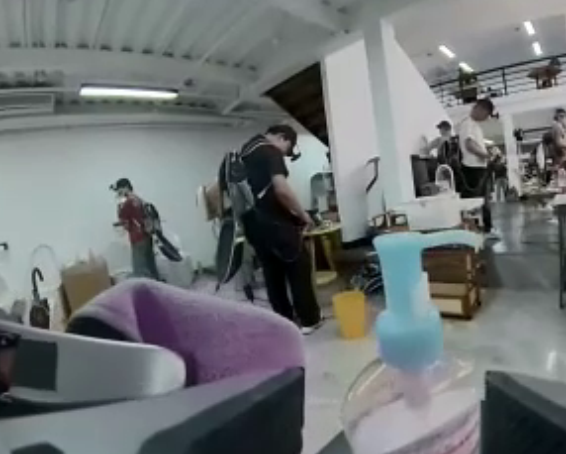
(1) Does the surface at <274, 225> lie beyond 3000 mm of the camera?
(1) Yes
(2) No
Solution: 2
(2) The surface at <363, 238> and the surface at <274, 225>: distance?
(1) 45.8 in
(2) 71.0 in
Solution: 2
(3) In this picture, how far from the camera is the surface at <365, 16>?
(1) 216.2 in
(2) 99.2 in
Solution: 2
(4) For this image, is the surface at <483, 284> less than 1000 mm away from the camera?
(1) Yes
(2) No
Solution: 2
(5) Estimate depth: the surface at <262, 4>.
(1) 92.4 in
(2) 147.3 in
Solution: 1
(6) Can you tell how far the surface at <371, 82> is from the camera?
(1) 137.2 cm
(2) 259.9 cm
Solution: 2
